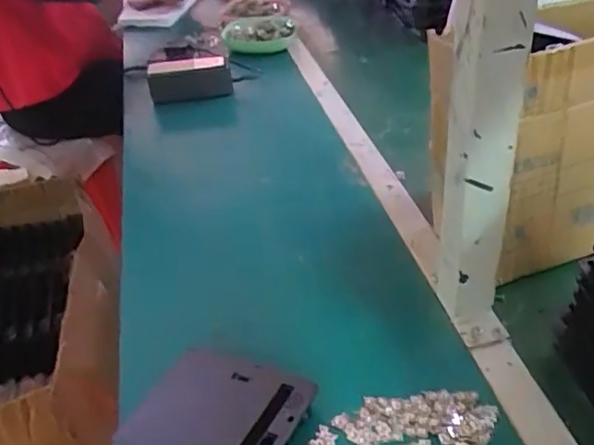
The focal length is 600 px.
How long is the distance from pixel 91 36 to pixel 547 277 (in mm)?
990

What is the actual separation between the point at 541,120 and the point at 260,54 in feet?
2.139

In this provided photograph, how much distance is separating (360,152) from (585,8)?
0.320 m

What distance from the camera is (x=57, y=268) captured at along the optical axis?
108.4cm

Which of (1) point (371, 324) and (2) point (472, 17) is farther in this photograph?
(1) point (371, 324)

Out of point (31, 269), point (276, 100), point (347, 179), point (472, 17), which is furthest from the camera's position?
point (31, 269)

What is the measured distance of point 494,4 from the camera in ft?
1.256

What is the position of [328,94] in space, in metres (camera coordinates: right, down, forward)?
(0.050, -0.202, 0.942)

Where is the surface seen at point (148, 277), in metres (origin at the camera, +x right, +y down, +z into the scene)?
(-0.154, 0.057, 0.632)

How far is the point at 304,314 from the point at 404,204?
0.636 ft

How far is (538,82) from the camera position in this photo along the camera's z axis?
472mm

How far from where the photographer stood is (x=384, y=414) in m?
0.474

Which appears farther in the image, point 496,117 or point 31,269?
point 31,269

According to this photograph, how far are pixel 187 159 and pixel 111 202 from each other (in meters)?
0.608

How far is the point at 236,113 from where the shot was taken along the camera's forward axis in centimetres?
90.7

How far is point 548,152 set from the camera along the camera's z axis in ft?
1.699

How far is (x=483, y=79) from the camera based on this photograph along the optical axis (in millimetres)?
405

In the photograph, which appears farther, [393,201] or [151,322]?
[393,201]

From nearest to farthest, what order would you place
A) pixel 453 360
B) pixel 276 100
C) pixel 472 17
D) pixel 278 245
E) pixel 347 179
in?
pixel 472 17 < pixel 453 360 < pixel 278 245 < pixel 347 179 < pixel 276 100

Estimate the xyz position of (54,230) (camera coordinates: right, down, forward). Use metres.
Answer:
(-0.424, 0.014, 1.078)

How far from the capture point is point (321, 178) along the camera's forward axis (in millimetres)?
733

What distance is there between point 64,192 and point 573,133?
32.90 inches

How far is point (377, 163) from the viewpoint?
2.485 ft
